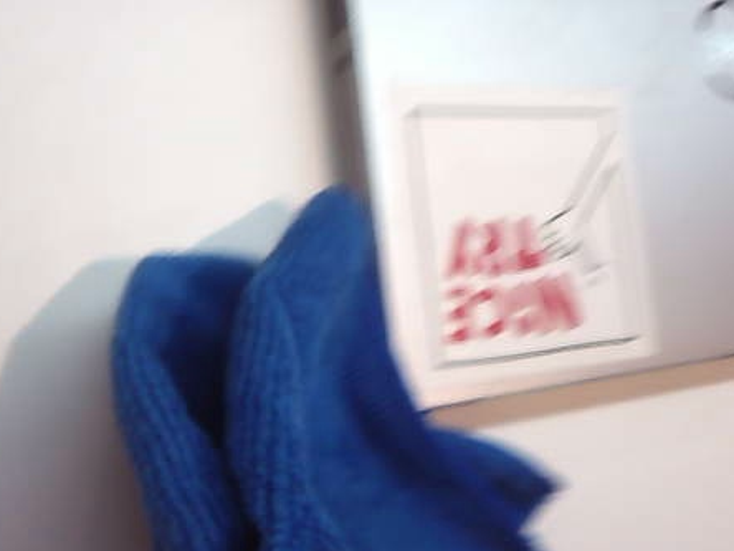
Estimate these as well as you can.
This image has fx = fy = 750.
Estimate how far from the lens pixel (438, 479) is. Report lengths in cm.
21.0 cm

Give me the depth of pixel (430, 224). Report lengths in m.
0.223 m

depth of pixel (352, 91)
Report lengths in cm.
22.4 cm

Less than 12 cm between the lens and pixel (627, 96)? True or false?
False

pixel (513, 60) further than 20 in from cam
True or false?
False

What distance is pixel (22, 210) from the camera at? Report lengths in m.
0.194 m

